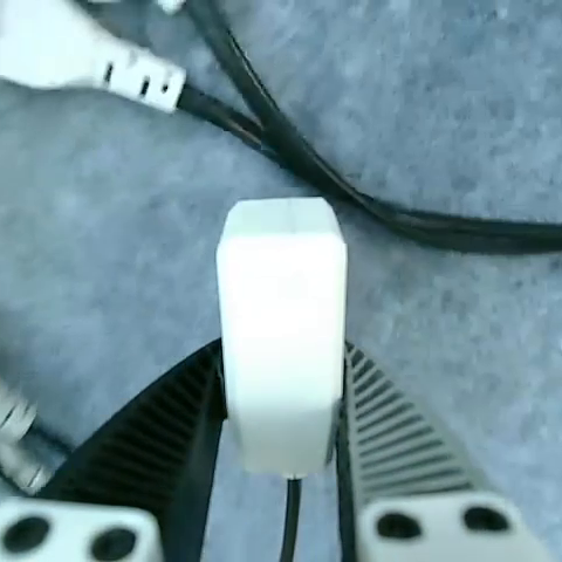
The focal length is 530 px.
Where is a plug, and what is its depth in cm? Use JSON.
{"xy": [281, 251], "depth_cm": 9.3}
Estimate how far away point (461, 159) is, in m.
0.13
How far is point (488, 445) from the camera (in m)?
0.18
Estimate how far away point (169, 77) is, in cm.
10.8
